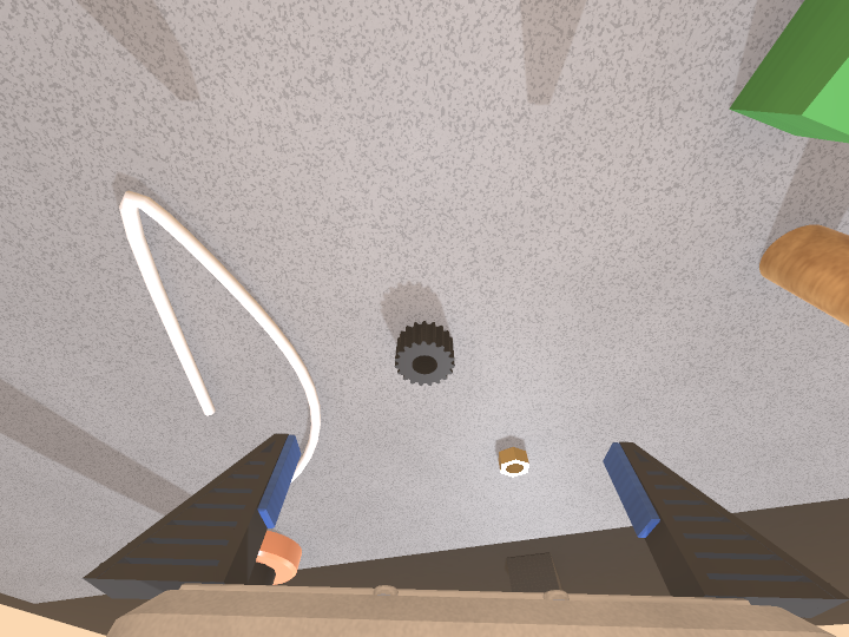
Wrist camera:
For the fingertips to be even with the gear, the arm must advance 5.5 cm.
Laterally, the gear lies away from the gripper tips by 1.1 cm to the left.
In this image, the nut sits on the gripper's right.
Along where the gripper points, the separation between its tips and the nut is 6.6 cm.
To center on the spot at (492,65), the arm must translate right.
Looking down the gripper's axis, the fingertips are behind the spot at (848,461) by 7.5 cm.
